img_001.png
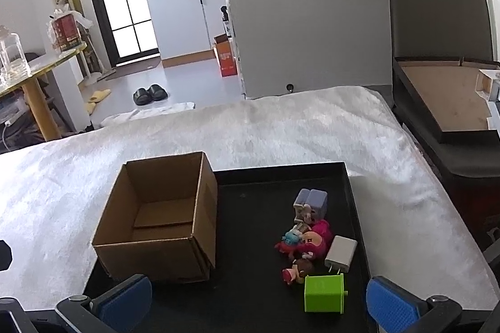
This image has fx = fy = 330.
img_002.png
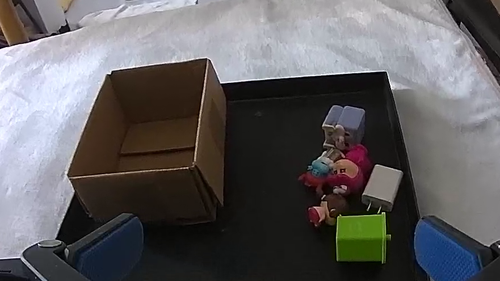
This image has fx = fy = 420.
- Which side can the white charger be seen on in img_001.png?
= right
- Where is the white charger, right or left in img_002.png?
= right
